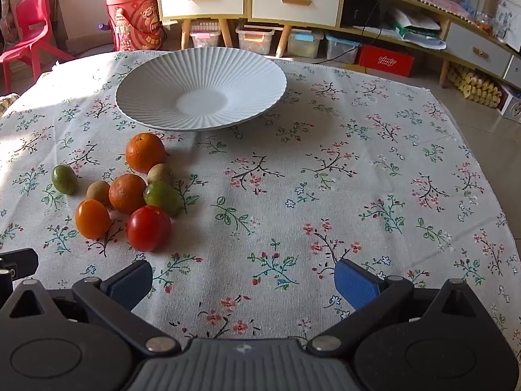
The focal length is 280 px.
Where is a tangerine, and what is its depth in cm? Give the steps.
Location: (145, 150)
Edge pixels: (127, 163), (161, 140)
Span in the image = sqrt((161 - 127)^2 + (163 - 140)^2) = 41 px
True span ≈ 4.0 cm
Distance = focal length * true span / span in the image = 280 * 4.0 / 41 = 27.3 cm
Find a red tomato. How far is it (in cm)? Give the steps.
Location: (149, 223)
Edge pixels: (148, 205), (148, 251)
Span in the image = 251 - 205 = 46 px
True span ≈ 3.6 cm
Distance = focal length * true span / span in the image = 280 * 3.6 / 46 = 21.9 cm
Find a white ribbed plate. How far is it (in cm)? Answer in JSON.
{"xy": [206, 88], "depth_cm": 37.0}
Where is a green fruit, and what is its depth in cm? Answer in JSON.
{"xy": [63, 176], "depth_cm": 24.7}
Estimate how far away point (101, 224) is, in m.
0.220
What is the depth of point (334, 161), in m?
0.297
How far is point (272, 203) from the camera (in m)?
0.257
